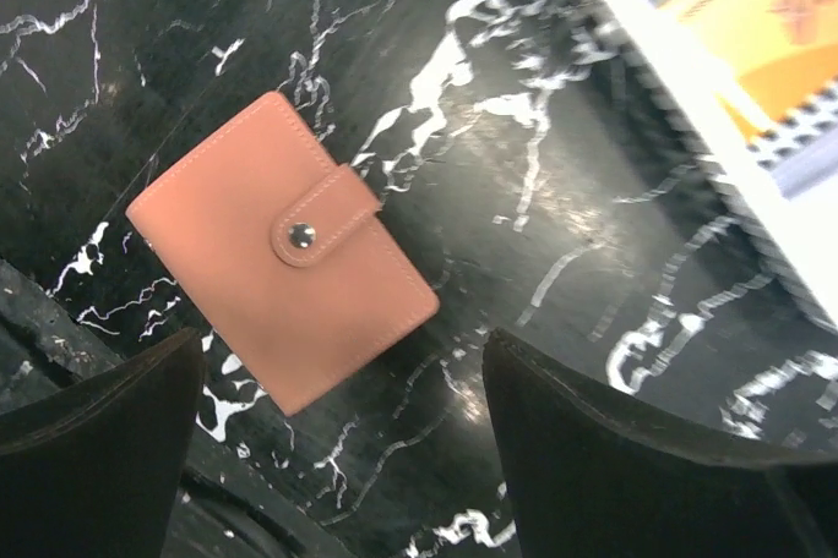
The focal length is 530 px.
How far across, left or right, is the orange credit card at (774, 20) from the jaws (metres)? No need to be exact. right by 0.14 metres
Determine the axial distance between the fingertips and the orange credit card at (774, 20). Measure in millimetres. 89 millimetres
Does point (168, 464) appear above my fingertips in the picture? no
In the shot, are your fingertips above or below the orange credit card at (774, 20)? below
